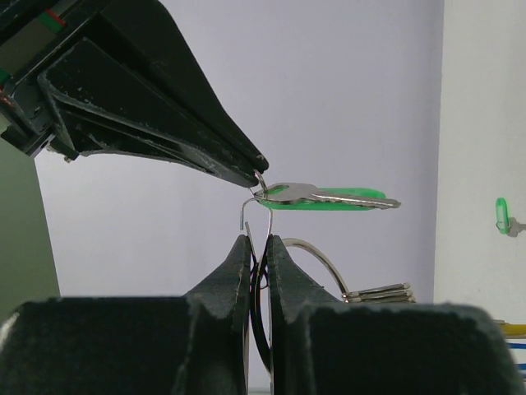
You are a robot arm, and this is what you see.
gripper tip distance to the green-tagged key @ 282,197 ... 3 cm
